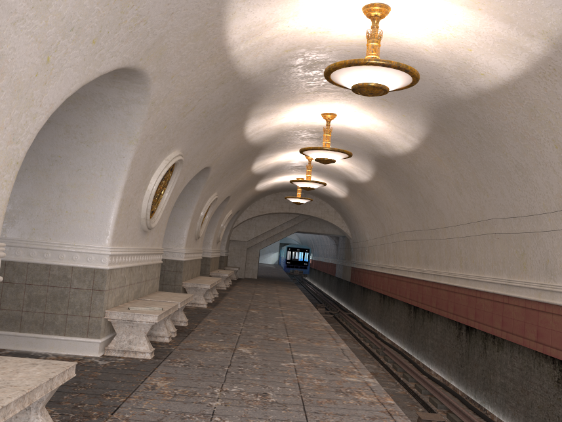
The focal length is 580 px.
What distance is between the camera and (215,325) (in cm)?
988

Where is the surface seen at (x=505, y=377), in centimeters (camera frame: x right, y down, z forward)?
(353, 262, 916)

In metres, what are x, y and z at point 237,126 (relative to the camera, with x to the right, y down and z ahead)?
(-0.75, -1.46, 10.07)

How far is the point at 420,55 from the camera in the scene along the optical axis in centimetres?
724

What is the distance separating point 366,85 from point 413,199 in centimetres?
795

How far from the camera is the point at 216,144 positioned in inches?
400

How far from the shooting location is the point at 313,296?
116 ft

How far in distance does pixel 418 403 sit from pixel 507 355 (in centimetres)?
204

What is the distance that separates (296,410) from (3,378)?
2.54m

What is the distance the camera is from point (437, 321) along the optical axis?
12.9 metres

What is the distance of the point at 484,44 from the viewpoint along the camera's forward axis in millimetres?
6297

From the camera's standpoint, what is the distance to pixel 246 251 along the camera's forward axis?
27.1m

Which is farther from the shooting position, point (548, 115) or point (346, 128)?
point (346, 128)

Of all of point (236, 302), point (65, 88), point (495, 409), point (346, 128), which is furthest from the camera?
point (236, 302)

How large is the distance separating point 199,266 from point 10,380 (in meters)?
12.5

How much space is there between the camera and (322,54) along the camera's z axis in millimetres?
7635

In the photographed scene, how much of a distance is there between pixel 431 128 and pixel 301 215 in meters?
17.5

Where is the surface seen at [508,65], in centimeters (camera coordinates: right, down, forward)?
(252, -160, 640)

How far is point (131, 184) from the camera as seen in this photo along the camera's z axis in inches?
271

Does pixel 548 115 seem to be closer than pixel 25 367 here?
No

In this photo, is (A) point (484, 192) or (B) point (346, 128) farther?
(B) point (346, 128)

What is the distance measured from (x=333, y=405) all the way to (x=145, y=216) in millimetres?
3874

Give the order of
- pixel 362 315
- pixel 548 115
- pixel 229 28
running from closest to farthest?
pixel 229 28 < pixel 548 115 < pixel 362 315
